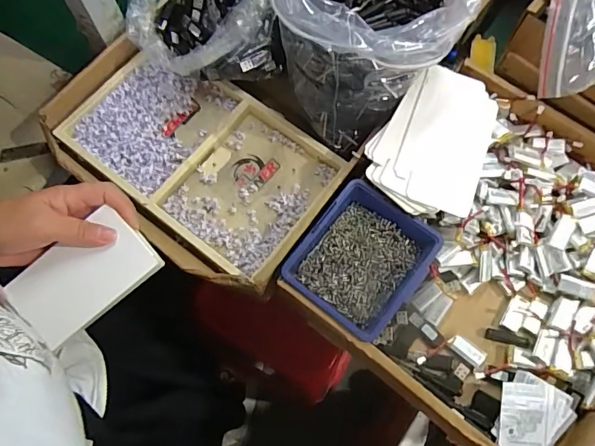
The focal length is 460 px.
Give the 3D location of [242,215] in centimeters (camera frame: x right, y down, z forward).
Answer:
(-6.8, -0.9, 56.1)

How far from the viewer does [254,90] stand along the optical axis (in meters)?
0.62

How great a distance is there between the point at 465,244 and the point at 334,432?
904 millimetres

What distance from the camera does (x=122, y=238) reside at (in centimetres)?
39.3

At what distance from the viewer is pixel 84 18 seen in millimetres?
562

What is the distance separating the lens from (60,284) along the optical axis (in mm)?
375

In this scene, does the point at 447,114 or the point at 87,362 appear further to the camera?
the point at 447,114

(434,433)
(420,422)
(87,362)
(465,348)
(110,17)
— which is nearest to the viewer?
(87,362)

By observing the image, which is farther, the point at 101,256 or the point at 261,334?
the point at 261,334

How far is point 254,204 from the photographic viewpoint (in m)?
0.57

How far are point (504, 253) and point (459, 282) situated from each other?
0.195 ft

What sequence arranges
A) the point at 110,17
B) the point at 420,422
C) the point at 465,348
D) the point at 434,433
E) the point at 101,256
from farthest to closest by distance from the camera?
1. the point at 434,433
2. the point at 420,422
3. the point at 110,17
4. the point at 465,348
5. the point at 101,256

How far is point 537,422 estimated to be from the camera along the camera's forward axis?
1.513ft

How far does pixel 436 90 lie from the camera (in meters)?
0.53

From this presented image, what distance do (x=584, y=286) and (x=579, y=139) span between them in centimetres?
18.1

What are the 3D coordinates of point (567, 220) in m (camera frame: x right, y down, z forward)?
(0.302, -0.003, 0.509)

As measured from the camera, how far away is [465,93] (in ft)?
1.72

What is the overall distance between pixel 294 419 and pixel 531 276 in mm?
942

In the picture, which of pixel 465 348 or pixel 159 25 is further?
pixel 159 25

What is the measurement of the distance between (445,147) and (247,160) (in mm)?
243

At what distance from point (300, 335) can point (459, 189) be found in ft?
1.46

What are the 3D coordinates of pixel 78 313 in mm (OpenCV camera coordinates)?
(-177, 73, 369)

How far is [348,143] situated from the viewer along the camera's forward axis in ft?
1.84
